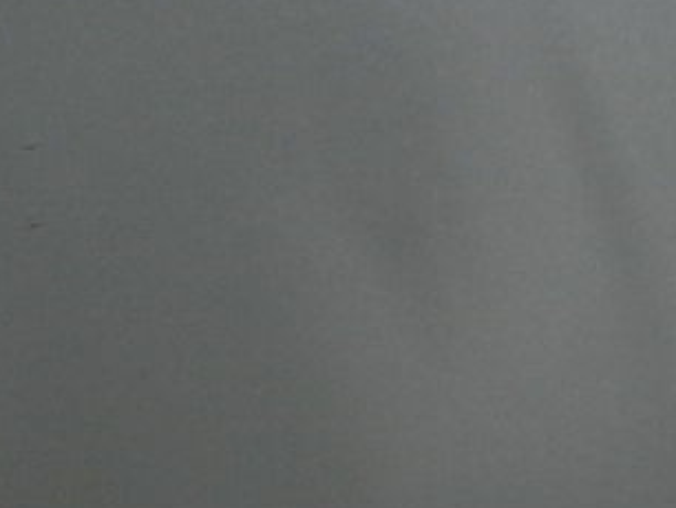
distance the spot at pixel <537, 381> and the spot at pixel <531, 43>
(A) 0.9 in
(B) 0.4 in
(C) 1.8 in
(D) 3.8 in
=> (D)
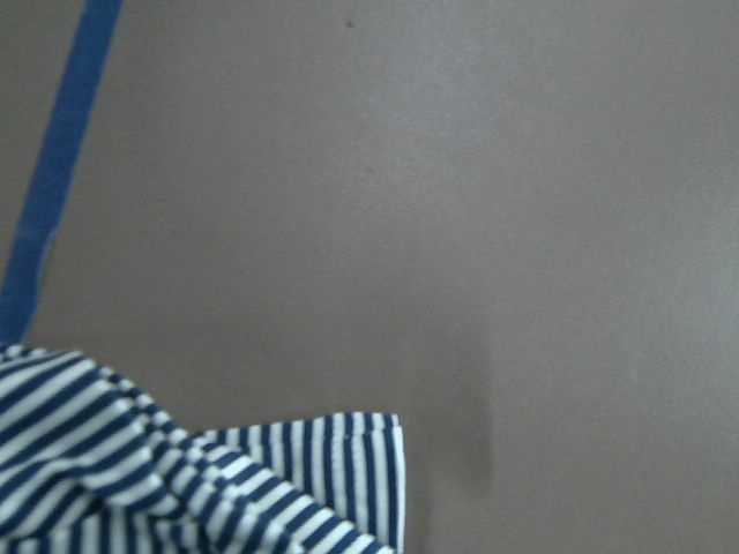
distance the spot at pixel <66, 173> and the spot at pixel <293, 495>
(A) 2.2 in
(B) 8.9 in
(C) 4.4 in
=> (C)
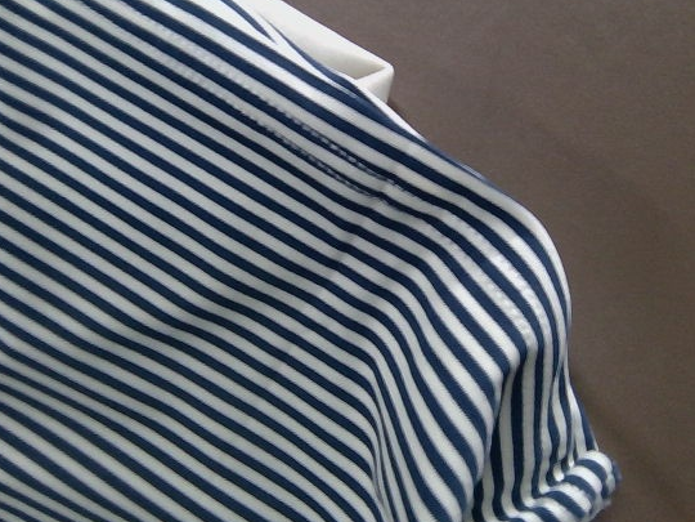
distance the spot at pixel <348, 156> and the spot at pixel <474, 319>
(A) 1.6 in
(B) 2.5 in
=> (B)
